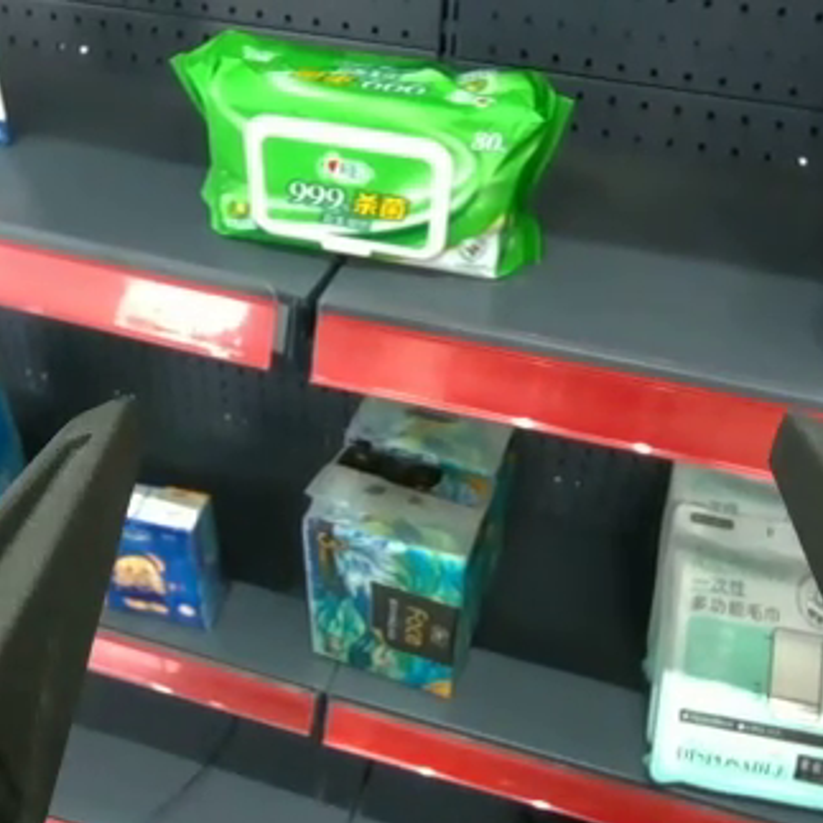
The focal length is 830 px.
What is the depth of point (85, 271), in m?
0.478
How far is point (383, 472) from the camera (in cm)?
64.4
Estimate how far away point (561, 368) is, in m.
0.437
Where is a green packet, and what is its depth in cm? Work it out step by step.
Position in the image: (380, 151)
Endpoints: (210, 133), (535, 179)
Span in the image = √((535 - 210)² + (179 - 133)²) = 328 px
Real span ≈ 17.9 cm
Depth = focal length × real span / span in the image = 830 × 17.9 / 328 = 45.3 cm
